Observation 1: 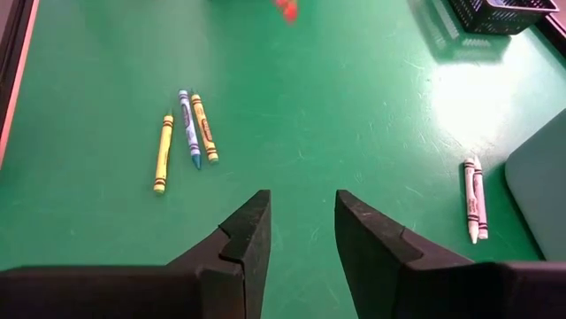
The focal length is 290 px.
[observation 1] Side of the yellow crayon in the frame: left.
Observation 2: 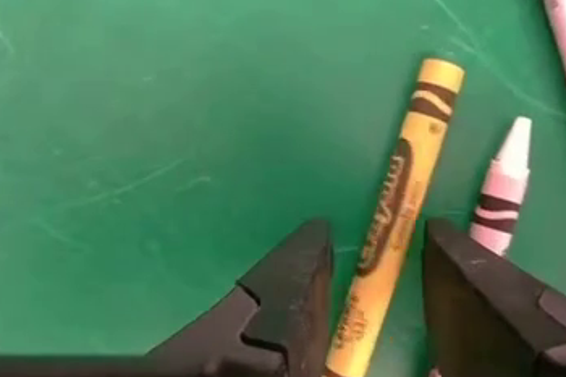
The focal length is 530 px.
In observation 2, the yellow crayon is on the right.
